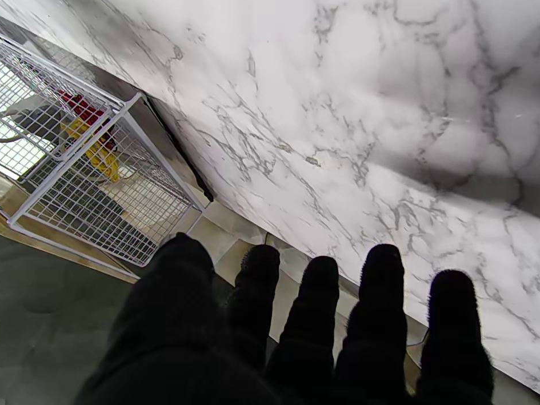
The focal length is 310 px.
Would you say pixel (272, 47) or pixel (136, 75) is farther from the camera?
Pixel (136, 75)
depth of pixel (307, 123)
Roughly is fine.
0.20 meters
What's the range from the camera to pixel (538, 374)? Roughly is fine.
0.31 meters
i need the depth for pixel (67, 251)
Roughly is fine.
0.35 meters
Tell me how far it is between pixel (136, 75) and pixel (307, 123). Roughly is fine.
0.20 meters
Along the viewing direction, how far away is pixel (48, 337)? Roughly is fine.
0.77 meters
Give me the range from the camera to pixel (52, 281). Roughly is fine.
0.85 meters
